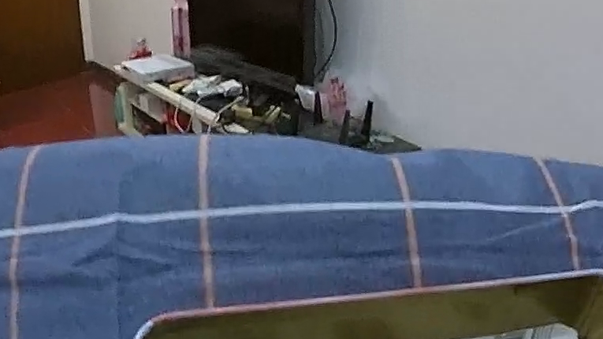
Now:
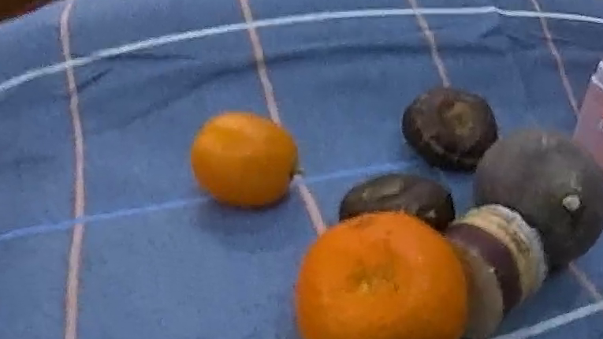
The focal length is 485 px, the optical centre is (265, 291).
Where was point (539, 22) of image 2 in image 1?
[196, 227]
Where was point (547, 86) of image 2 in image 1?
hidden
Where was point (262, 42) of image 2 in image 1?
out of view
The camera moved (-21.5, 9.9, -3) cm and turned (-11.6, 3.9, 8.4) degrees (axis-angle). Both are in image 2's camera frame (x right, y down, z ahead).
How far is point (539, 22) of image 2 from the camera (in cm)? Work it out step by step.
In image 1: (196, 227)
Lens distortion: too large to triangulate
Depth ≈ 22.3 cm
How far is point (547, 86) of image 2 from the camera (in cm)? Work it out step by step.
In image 1: hidden, so can't triangulate
Depth ≈ 22.3 cm
